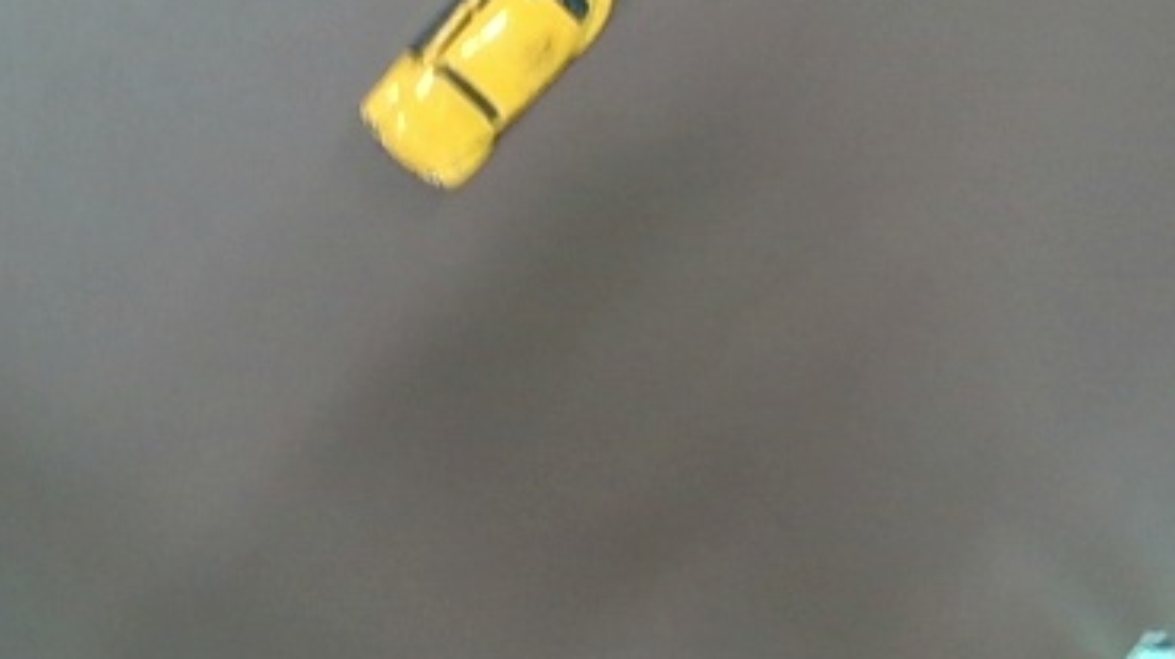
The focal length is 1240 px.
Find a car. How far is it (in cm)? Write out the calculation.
Pixel: (498, 55)
Edge pixels: (453, 13), (543, 94)
Size in pixels = sqrt((543 - 453)^2 + (94 - 13)^2) = 121 px
Physical size: about 4.4 cm
Depth = focal length * physical size / size in pixels = 1240 * 4.4 / 121 = 45.1 cm
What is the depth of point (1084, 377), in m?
0.570
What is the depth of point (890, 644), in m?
0.586
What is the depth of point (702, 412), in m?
0.533
